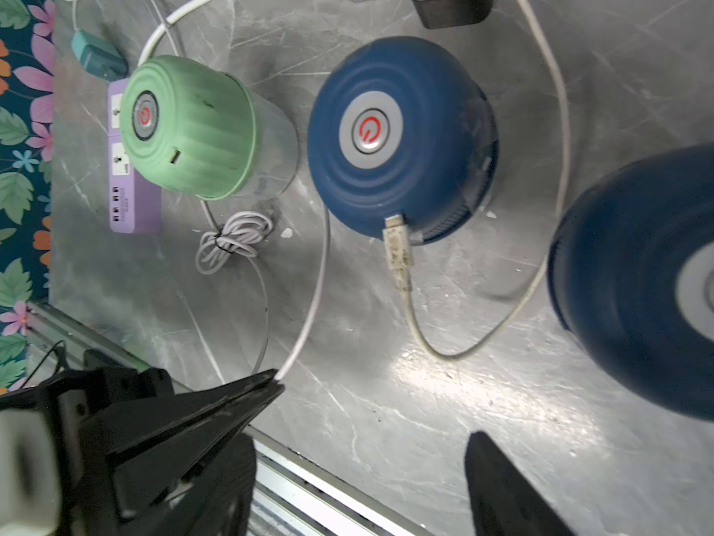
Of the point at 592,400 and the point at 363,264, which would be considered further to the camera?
the point at 363,264

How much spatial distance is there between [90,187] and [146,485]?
47.1 centimetres

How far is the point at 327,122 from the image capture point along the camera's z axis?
0.482ft

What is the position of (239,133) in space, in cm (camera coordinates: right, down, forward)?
(-8.1, -8.7, 22.5)

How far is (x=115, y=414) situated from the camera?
0.162 m

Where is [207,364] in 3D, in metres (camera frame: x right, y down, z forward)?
(-0.169, 0.101, 0.368)

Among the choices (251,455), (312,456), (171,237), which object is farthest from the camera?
(171,237)

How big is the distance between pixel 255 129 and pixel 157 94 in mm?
62

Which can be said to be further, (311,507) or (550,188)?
(311,507)

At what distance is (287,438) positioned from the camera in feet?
1.050

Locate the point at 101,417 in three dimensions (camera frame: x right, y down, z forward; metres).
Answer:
(-0.125, 0.068, 0.160)

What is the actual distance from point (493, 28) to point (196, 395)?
0.277m

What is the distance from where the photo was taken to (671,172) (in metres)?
0.103

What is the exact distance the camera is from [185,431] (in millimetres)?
166

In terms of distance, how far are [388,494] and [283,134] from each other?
0.290 m

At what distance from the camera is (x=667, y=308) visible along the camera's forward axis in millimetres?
100

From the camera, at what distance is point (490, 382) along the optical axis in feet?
0.757

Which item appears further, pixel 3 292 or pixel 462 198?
pixel 3 292

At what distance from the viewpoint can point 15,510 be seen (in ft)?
0.315

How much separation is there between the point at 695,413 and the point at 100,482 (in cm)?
22.9

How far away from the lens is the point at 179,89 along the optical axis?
20.1 cm

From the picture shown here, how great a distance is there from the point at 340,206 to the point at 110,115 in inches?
15.19

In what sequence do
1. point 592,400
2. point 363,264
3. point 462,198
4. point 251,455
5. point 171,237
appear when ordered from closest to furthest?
1. point 251,455
2. point 462,198
3. point 592,400
4. point 363,264
5. point 171,237
